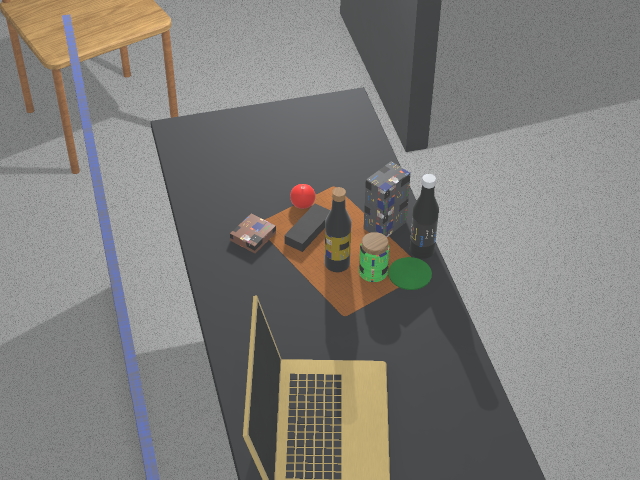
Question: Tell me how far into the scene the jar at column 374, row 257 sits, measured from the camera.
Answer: 2.64 meters.

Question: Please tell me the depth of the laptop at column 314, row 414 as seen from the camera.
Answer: 2.43 meters.

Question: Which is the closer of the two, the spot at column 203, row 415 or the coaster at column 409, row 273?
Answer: The coaster at column 409, row 273.

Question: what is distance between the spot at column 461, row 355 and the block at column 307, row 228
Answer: 0.50 meters.

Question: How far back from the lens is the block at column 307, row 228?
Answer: 2.79 meters.

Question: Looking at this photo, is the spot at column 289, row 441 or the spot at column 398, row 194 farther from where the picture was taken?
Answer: The spot at column 398, row 194.

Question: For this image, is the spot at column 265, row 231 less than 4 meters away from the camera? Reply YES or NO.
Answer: YES.

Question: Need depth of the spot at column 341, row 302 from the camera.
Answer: 2.67 meters.

